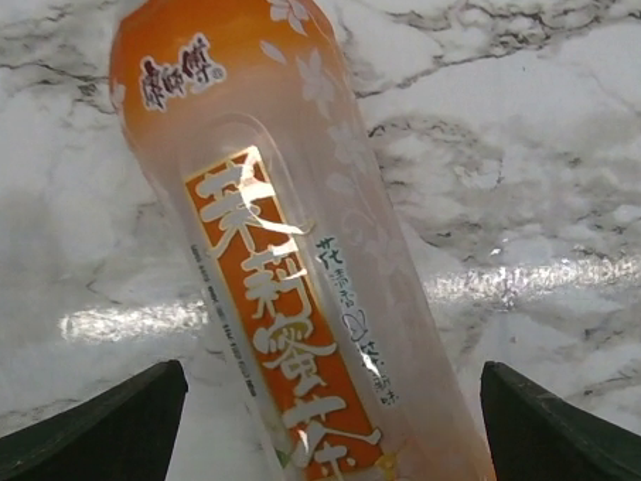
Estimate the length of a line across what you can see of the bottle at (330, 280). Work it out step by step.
Real size ≈ 5.5 cm
Edge pixels: (217, 323), (408, 252)
Apparent size = √((408 - 217)² + (323 - 252)²) = 204 px
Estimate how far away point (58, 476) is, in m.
0.089
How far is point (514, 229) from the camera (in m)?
0.199
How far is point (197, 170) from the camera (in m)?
0.132
